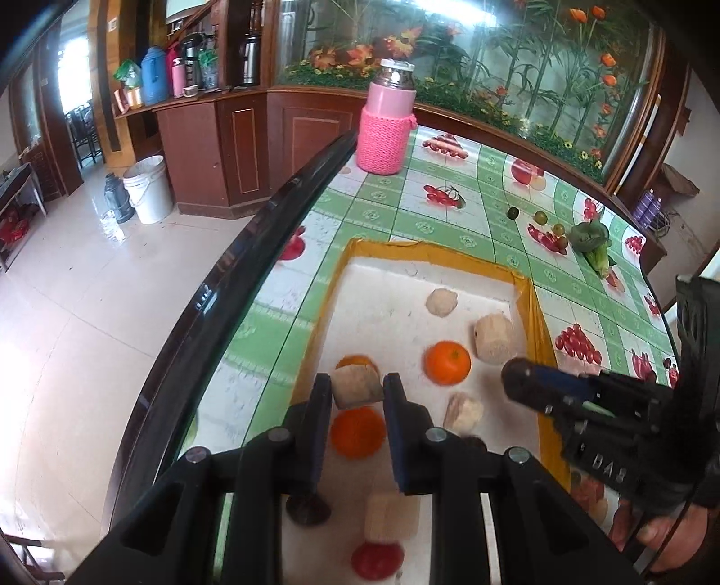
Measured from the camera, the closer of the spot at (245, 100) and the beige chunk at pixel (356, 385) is the beige chunk at pixel (356, 385).
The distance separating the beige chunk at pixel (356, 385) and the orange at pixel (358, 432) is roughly 2.3 inches.
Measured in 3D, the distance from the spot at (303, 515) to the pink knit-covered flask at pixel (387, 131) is 17.0 inches.
